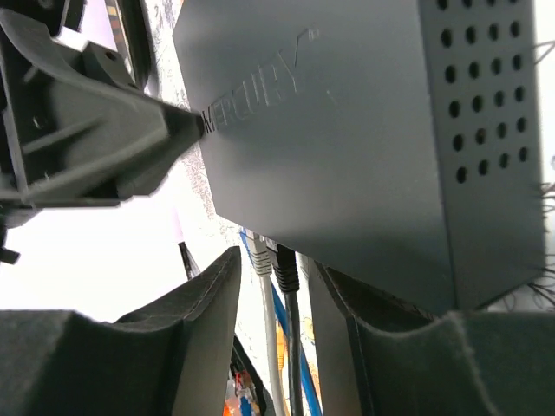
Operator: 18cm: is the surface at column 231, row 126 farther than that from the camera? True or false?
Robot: False.
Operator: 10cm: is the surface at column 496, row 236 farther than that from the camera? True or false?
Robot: False.
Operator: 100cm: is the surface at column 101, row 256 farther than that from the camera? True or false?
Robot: False.
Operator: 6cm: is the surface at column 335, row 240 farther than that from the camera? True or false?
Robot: True.
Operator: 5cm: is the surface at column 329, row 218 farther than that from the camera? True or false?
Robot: True.
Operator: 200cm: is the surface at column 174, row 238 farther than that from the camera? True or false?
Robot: False.
